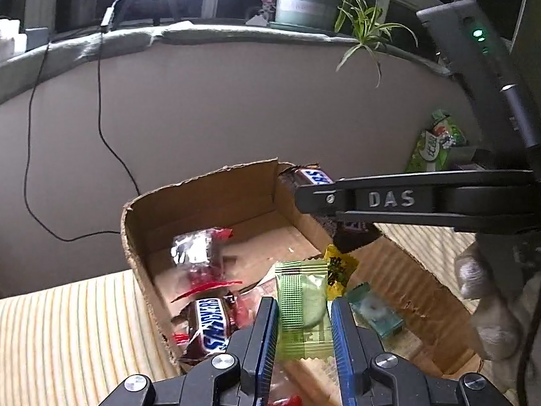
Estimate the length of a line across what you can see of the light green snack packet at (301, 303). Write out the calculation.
Physical size ≈ 4.4 cm
Edge pixels: (298, 260), (305, 358)
Size in the image = √((305 - 298)² + (358 - 260)²) = 98 px
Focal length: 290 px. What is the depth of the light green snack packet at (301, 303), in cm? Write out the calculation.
Distance from the camera = focal length × physical size / size in the image = 290 × 4.4 / 98 = 13.0 cm
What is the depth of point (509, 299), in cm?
10.7
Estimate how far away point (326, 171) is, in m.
0.702
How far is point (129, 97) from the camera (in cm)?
37.1
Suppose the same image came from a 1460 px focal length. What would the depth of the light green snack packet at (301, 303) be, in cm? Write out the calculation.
Distance from the camera = focal length × physical size / size in the image = 1460 × 4.4 / 98 = 65.6 cm
